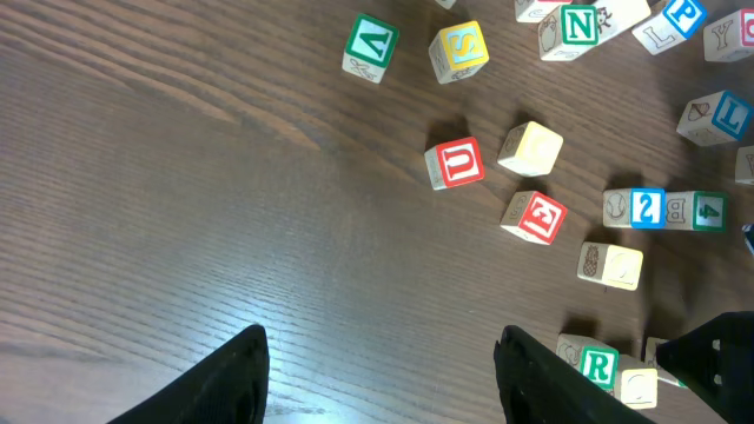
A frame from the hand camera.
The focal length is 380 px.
Input: how much do we translate the arm in the plane perpendicular to the gripper's axis to target the yellow block at [462, 37]
Report lengths in millimetres. Digits only. Count left and down as positive.
Output: [-57, -65]
Input: For the TCP to reach the pale block at [569, 33], what translation is needed in the TCP frame, in millimetres? Digits only. Positive means left and down and forward.
Output: [-138, -68, +235]
Input: Distance of the yellow block at [462, 37] from the lens, in millimetres? Digits only.
Output: 264
Input: find the forward offset of the yellow-faced cube at [533, 145] from the fingertips along the gripper's pointing direction
Report lengths in millimetres. Digits only.
Output: 194
Input: Relative to the gripper, how far over to the left or right is the yellow-faced cube at [533, 145], in millimetres? Digits only. Positive means left.
Output: -109
